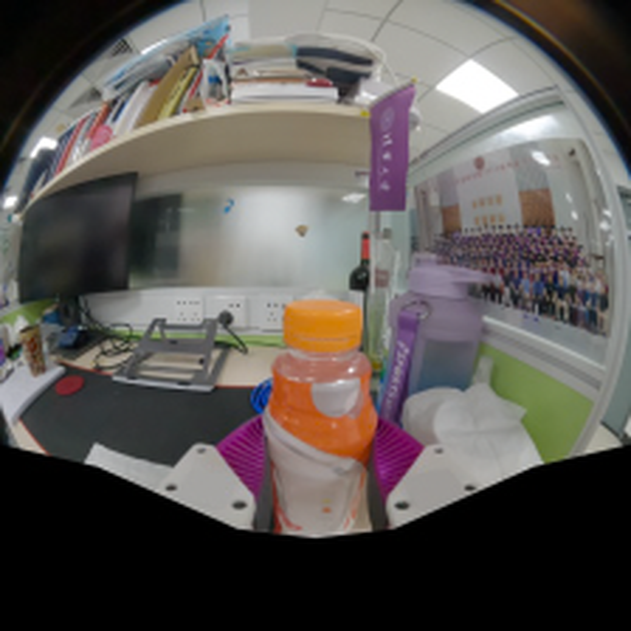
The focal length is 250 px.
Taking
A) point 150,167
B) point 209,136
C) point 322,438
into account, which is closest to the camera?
point 322,438

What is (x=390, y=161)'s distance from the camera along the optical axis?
0.27 meters

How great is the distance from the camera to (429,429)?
0.16 m

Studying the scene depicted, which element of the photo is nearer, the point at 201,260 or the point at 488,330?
the point at 488,330

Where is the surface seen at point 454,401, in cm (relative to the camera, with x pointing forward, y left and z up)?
(17.7, -11.8, -7.5)

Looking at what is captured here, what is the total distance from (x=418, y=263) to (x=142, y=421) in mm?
420

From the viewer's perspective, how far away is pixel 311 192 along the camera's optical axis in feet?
1.87

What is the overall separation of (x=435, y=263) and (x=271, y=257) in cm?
43.4

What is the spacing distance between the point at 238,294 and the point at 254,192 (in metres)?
0.26

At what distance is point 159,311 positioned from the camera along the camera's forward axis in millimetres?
562

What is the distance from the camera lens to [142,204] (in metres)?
0.50

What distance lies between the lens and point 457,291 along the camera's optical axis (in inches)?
8.57

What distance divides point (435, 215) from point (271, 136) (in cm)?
34.3

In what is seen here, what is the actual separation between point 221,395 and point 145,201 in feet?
1.87

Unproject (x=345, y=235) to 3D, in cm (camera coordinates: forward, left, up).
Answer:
(60.6, -7.2, 20.2)

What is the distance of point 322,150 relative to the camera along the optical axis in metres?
0.46

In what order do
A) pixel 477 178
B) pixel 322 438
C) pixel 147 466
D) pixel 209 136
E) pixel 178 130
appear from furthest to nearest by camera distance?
pixel 209 136, pixel 178 130, pixel 477 178, pixel 147 466, pixel 322 438

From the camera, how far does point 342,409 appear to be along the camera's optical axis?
0.10 meters

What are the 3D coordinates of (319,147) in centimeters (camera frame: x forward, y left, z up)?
(44.7, -0.6, 36.2)

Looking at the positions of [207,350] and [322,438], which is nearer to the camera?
[322,438]

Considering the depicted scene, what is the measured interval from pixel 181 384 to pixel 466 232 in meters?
0.50

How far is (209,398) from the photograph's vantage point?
13.95 inches

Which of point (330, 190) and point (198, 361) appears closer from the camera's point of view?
point (198, 361)
